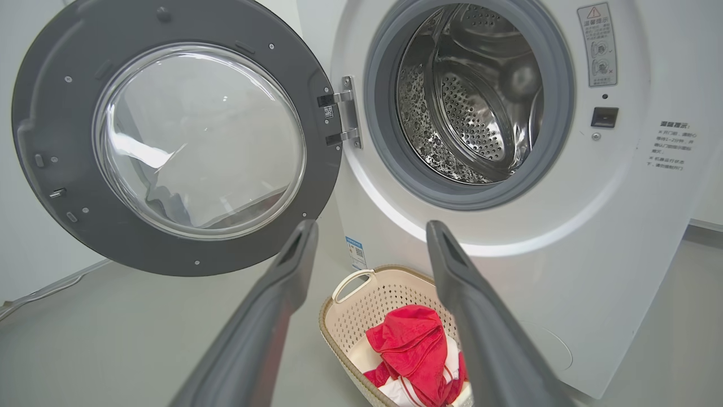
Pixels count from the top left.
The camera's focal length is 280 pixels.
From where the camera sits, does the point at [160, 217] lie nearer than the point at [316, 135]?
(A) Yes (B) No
A

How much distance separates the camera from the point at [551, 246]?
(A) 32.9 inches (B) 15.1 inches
B

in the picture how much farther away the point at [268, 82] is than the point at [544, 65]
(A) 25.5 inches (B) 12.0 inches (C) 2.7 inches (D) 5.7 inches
D

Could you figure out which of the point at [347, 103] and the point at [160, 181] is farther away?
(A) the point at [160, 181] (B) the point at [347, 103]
B

